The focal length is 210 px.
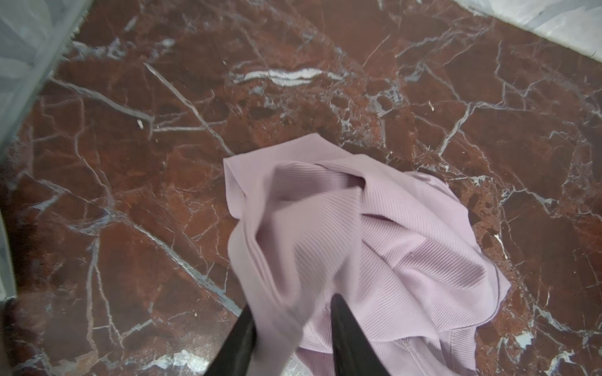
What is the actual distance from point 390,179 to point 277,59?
179 millimetres

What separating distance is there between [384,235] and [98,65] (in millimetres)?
320

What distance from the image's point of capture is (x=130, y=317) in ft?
0.61

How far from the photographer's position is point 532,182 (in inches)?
10.05

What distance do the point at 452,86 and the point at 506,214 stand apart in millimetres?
156

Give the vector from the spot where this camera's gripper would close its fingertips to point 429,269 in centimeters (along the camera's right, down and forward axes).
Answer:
(10.7, 1.2, 7.9)

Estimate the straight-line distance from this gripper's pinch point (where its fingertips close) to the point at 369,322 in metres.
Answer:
0.09

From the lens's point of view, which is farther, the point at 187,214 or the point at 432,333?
the point at 187,214

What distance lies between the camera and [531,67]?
0.28 meters

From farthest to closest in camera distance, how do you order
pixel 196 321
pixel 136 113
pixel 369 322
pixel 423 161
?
pixel 423 161 > pixel 136 113 > pixel 196 321 > pixel 369 322

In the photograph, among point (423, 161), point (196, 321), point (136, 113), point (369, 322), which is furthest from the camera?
point (423, 161)

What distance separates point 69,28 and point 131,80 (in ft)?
0.28

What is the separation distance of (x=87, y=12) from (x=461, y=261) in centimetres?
42.7

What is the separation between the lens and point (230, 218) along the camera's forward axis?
0.21 m

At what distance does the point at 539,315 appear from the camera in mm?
230

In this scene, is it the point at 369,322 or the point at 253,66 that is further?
the point at 253,66

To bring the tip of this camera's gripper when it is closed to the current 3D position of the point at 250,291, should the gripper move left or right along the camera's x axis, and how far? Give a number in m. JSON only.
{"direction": "left", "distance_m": 0.020}

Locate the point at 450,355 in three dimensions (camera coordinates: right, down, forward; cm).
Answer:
(15.0, 15.7, 21.0)

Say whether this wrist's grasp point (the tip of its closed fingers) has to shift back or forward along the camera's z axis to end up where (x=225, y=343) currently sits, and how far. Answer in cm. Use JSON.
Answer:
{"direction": "back", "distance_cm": 2.7}

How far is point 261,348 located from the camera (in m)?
0.08

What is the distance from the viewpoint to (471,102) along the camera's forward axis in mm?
263

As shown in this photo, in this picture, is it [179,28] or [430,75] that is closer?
[179,28]

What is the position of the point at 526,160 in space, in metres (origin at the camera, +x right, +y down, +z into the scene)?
(0.279, -0.031, 0.259)

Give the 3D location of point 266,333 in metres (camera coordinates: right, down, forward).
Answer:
(-0.012, 0.051, 0.078)

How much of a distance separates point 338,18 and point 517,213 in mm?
305

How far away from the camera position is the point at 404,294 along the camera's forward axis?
16.2 centimetres

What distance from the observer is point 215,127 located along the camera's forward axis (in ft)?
0.73
